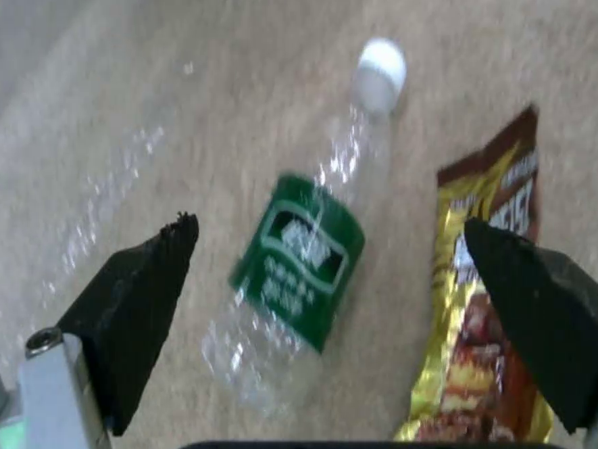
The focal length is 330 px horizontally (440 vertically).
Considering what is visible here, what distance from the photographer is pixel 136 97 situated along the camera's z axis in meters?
0.328

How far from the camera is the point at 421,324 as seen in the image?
0.661 ft

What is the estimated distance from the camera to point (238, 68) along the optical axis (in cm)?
29.8

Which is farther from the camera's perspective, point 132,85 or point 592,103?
point 132,85

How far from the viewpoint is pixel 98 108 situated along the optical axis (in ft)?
1.115

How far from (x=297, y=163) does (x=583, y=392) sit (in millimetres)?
204

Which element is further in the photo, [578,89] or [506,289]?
[578,89]

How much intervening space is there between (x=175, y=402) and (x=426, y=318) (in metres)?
0.179

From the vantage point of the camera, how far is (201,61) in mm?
314

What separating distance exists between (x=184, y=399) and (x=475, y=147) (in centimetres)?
24.1

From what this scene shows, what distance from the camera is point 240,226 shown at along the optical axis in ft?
0.843

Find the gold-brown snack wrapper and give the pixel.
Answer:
(484, 337)

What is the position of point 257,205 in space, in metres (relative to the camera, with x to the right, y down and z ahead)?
(-0.032, -0.011, 0.257)

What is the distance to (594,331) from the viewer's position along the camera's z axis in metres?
0.072

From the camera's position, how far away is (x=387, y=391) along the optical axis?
198 millimetres

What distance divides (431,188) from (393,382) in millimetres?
98

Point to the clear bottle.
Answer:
(298, 269)

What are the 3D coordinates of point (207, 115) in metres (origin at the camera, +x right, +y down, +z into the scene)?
(-0.082, -0.073, 0.295)

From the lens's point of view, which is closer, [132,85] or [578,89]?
[578,89]
